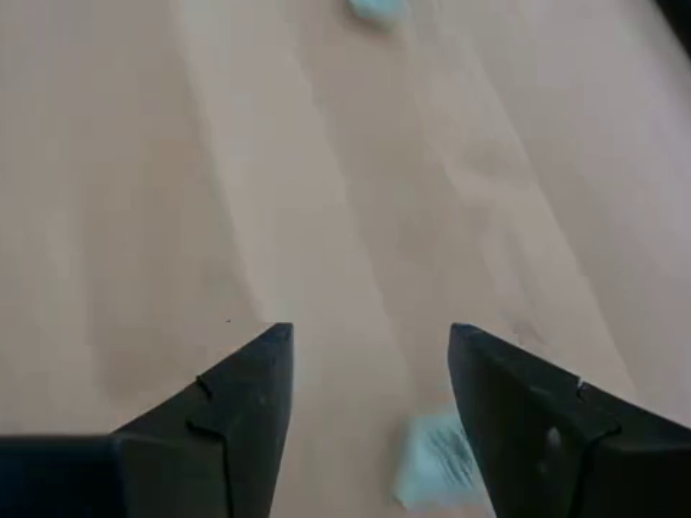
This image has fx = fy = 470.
The sachet seen at x=436, y=456 is how far from the camera (cm)? -> The z-distance from the camera to the sachet seen at x=436, y=456 is 15.7 cm.
Pixel x=687, y=117 is how far from the camera (cm)? -> The z-distance from the camera to pixel x=687, y=117 is 27.6 cm.
Pixel x=560, y=58 is how far from the camera (cm)? -> The z-distance from the camera to pixel x=560, y=58 is 25.6 cm.
Pixel x=69, y=366 is how far from the camera (cm)? -> The z-distance from the camera to pixel x=69, y=366 is 13.1 cm.
Pixel x=439, y=482 is how far from the camera (cm)? -> The z-distance from the camera to pixel x=439, y=482 is 15.5 cm.
Pixel x=688, y=174 is how far from the camera (cm)? -> The z-distance from the camera to pixel x=688, y=174 is 25.8 cm.
Of pixel x=326, y=425 and pixel x=573, y=448, which has the smaller depth? -> For pixel x=326, y=425 versus pixel x=573, y=448, closer to the camera is pixel x=573, y=448.
Give me the direct distance from pixel x=688, y=174 to the sachet seen at x=436, y=456. Use cm. -> distance from pixel x=688, y=174 to the sachet seen at x=436, y=456 is roughly 21.5 cm
